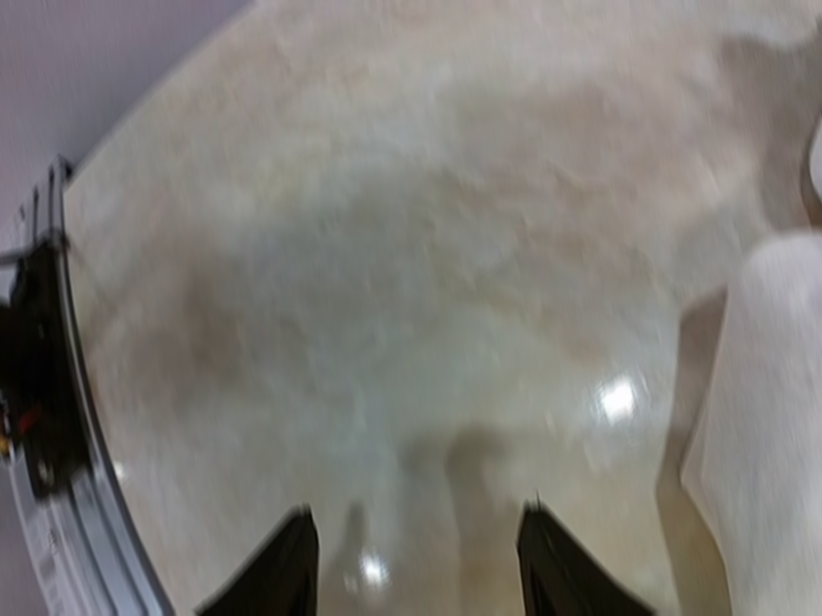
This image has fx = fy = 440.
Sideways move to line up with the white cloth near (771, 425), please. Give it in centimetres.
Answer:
8.8 centimetres to the right
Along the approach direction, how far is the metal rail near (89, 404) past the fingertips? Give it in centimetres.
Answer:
approximately 10.0 centimetres
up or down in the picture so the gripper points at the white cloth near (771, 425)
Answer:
up
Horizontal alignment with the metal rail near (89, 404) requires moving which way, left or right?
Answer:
left
